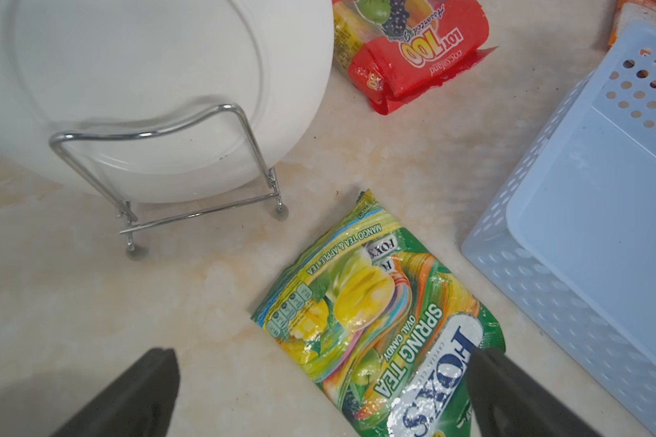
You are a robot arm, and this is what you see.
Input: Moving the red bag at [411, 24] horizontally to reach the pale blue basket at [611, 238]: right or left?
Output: right
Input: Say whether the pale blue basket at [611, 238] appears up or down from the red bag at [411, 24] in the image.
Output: down
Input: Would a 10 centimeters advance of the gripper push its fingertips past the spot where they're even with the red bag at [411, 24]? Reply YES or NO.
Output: NO
